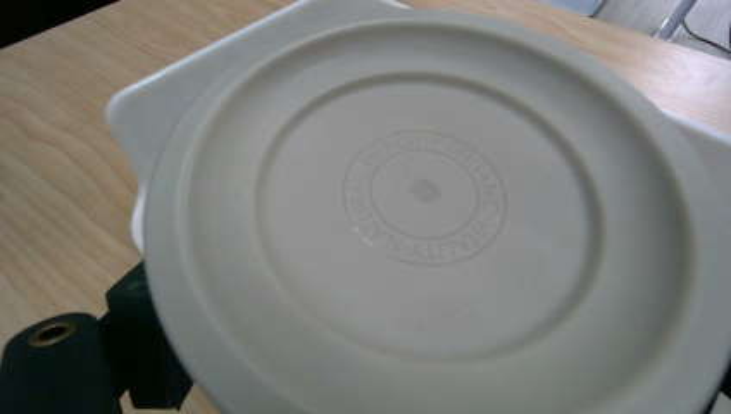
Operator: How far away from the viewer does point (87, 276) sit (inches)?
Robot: 7.5 in
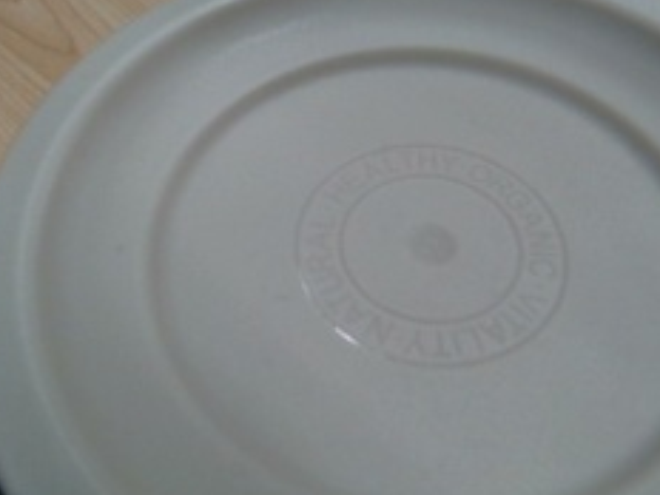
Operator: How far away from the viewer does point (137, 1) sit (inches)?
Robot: 8.6 in
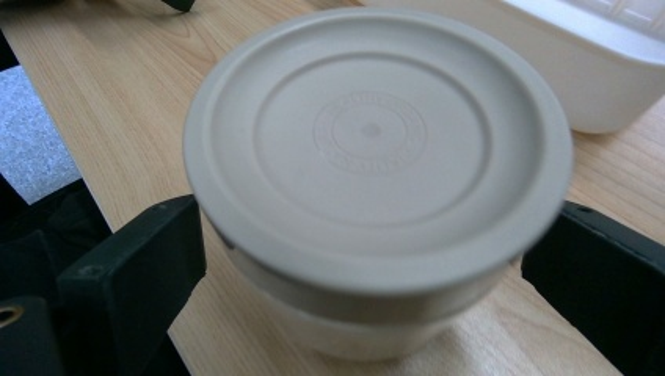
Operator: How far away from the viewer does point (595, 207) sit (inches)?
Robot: 6.0 in
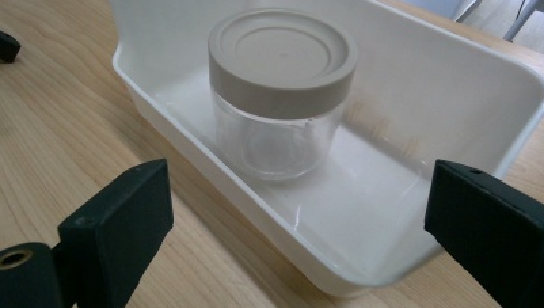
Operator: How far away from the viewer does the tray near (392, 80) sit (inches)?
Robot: 8.2 in
